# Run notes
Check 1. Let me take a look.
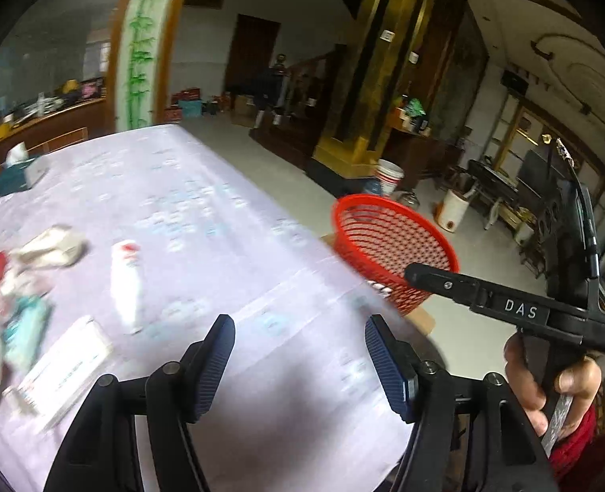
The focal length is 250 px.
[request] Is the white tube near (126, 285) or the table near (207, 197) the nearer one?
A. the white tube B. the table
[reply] A. the white tube
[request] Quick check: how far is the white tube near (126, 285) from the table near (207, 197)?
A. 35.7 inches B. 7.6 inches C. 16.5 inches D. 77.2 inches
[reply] B. 7.6 inches
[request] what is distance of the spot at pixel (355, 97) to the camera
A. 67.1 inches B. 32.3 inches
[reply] A. 67.1 inches
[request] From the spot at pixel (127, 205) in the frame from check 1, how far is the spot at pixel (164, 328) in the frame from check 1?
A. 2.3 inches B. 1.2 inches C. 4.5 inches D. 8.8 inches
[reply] D. 8.8 inches
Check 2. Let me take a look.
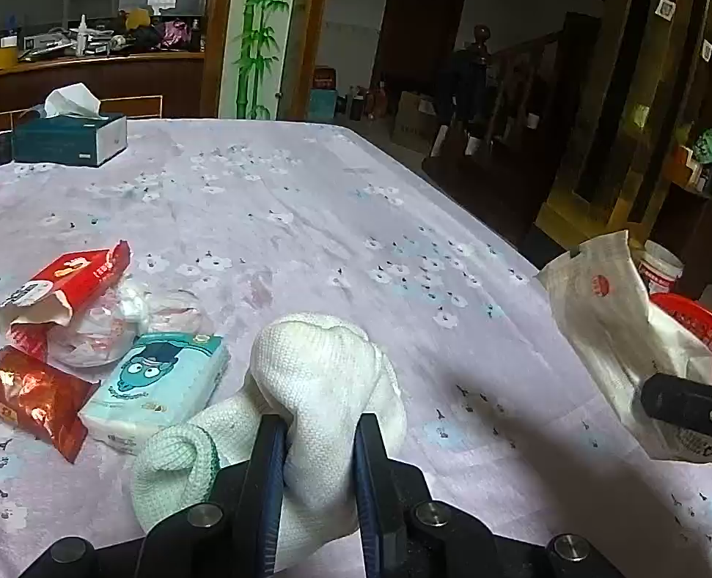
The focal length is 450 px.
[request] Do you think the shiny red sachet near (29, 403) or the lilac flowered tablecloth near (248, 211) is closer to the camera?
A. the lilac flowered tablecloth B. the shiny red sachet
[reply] B. the shiny red sachet
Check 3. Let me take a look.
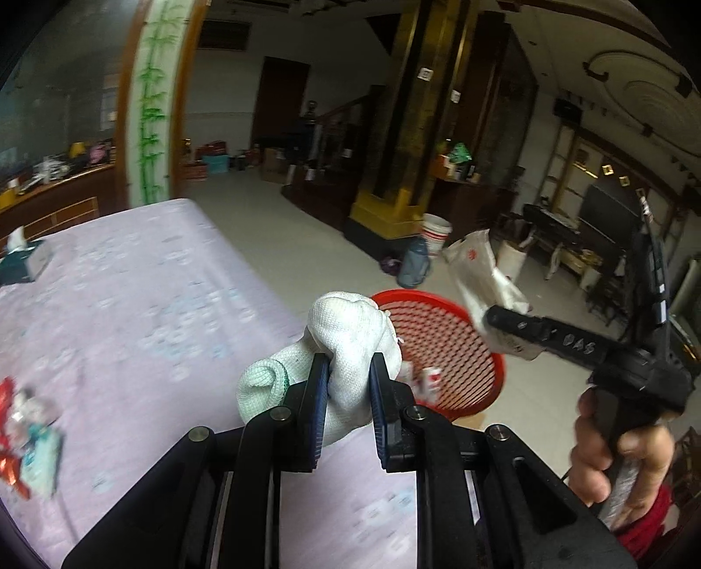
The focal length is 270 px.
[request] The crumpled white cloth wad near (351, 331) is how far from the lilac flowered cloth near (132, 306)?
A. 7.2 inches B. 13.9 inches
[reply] B. 13.9 inches
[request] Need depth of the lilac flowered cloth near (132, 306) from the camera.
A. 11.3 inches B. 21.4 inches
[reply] A. 11.3 inches
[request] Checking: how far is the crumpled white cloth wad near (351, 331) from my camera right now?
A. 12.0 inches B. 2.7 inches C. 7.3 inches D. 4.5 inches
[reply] D. 4.5 inches
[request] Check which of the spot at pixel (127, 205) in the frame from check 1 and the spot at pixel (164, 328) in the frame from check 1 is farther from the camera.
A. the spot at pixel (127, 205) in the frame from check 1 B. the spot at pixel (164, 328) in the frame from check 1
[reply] A. the spot at pixel (127, 205) in the frame from check 1
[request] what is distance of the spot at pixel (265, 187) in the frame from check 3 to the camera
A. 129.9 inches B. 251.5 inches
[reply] A. 129.9 inches
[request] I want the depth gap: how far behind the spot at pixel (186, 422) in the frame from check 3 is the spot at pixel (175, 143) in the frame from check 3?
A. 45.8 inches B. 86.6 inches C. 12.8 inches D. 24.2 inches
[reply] D. 24.2 inches
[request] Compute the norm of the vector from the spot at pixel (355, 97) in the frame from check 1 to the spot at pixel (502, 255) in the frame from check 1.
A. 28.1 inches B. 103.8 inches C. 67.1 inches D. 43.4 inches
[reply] B. 103.8 inches
